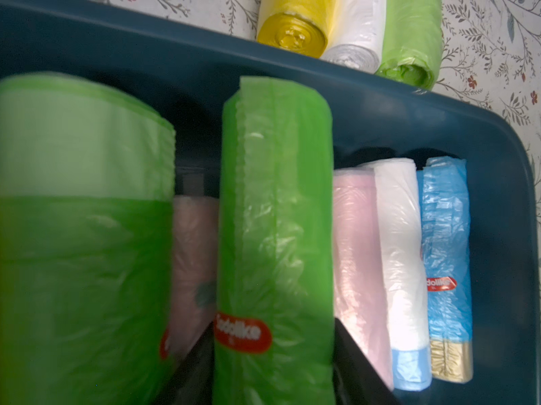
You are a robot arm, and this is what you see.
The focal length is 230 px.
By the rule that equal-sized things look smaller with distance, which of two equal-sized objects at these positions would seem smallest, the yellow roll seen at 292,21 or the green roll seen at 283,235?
the yellow roll
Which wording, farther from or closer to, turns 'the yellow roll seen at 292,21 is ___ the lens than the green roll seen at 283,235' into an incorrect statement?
closer to
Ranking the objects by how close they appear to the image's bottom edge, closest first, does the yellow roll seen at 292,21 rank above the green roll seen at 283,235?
no
